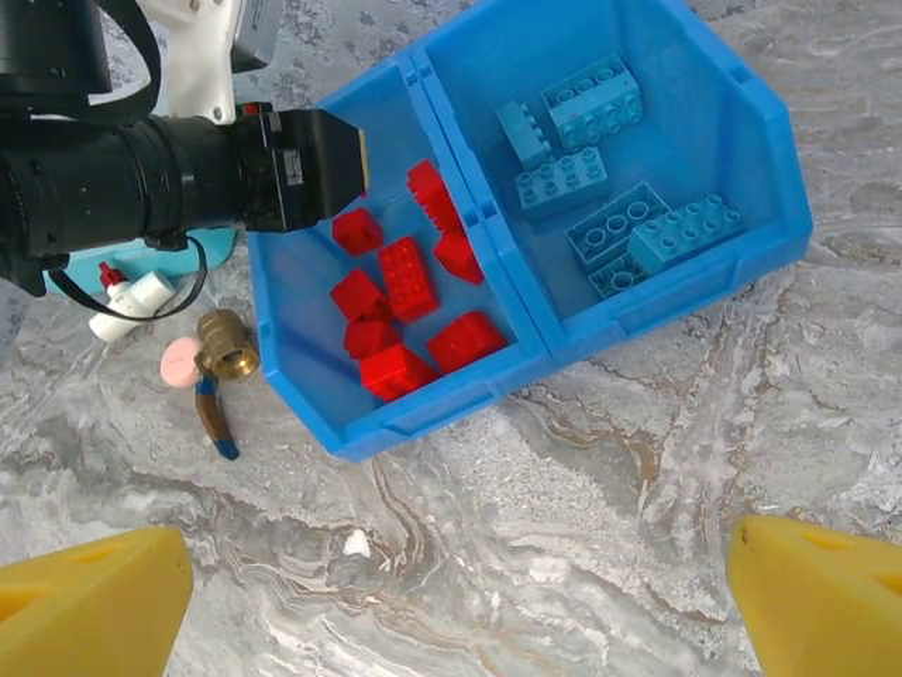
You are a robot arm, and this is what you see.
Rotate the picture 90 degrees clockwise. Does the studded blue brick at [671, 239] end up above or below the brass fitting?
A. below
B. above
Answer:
A
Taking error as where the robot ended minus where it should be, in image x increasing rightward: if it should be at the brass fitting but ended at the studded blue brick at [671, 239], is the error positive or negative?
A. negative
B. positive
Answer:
B
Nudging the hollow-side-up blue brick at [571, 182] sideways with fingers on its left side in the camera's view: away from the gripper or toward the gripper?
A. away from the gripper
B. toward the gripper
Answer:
A
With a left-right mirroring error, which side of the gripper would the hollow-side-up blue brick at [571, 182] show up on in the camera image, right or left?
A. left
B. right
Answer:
A
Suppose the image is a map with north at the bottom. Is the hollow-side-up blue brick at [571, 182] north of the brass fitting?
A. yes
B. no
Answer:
B
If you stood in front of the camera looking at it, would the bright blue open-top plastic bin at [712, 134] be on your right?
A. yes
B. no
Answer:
B
